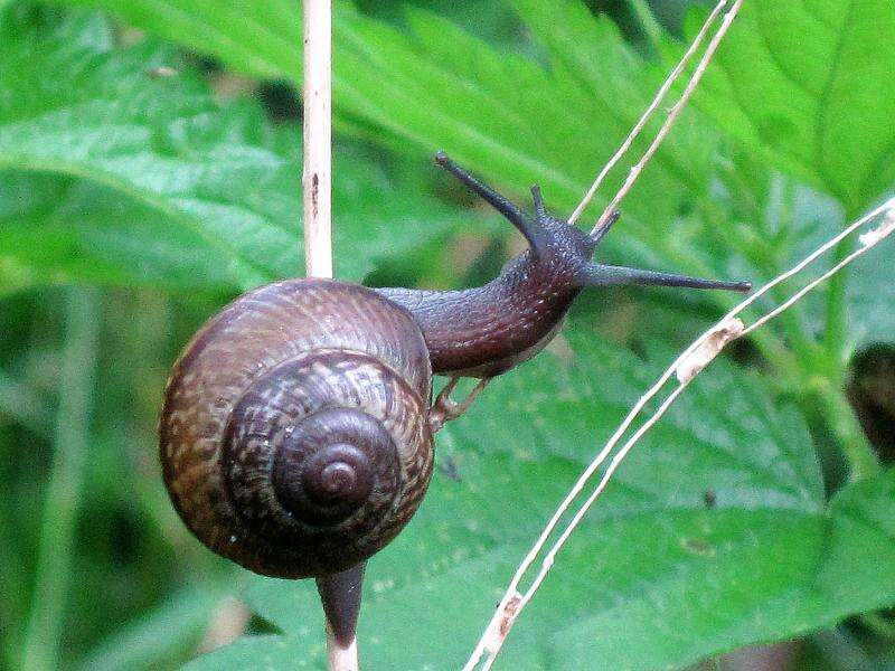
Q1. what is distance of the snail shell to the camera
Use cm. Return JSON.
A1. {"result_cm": 11.6}

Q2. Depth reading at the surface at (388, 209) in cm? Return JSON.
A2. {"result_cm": 15.5}

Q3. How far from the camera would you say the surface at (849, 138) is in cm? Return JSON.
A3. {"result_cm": 12.7}

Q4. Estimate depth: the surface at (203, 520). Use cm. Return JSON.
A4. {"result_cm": 11.5}

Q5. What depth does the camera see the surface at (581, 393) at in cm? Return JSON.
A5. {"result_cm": 14.3}

